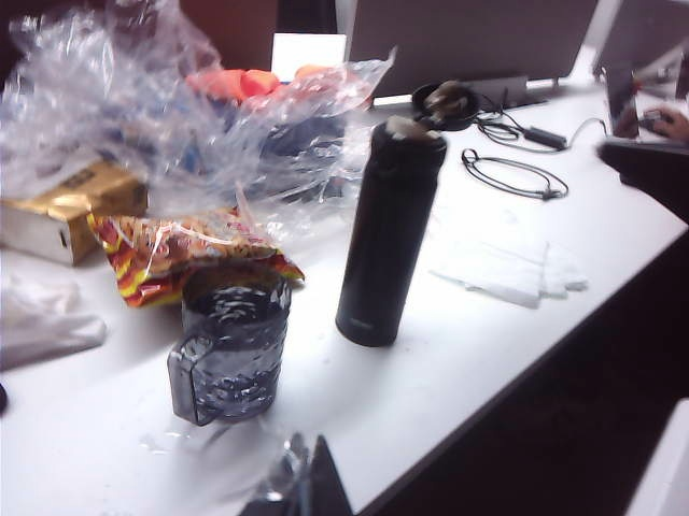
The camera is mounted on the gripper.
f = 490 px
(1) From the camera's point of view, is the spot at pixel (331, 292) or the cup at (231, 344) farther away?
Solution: Of the two, the cup at (231, 344) and the spot at pixel (331, 292), the farther is the spot at pixel (331, 292).
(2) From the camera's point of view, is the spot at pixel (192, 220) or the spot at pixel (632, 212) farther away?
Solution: Looking at the spot at pixel (632, 212) and the spot at pixel (192, 220), the one further back is the spot at pixel (632, 212).
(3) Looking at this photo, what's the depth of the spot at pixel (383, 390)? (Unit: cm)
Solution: The depth of the spot at pixel (383, 390) is 42.2 cm.
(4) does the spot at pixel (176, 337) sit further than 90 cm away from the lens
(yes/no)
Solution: no
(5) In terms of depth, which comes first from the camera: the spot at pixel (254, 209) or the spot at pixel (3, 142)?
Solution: Weighing the spot at pixel (254, 209) against the spot at pixel (3, 142) for camera distance, the nearer is the spot at pixel (3, 142).
